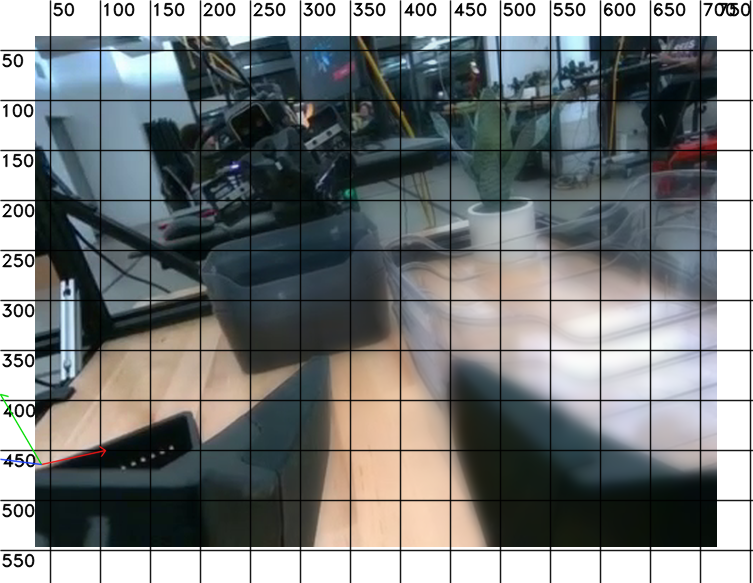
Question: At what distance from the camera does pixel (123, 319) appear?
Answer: 28 inches

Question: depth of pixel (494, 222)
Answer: 25 inches

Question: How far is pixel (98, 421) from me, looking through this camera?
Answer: 19 inches

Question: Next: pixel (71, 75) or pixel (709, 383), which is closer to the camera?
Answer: Pixel (709, 383)

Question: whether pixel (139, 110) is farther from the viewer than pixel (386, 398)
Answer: Yes

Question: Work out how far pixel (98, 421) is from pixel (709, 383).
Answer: 22 inches

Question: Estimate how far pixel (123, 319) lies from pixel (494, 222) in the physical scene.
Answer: 23 inches

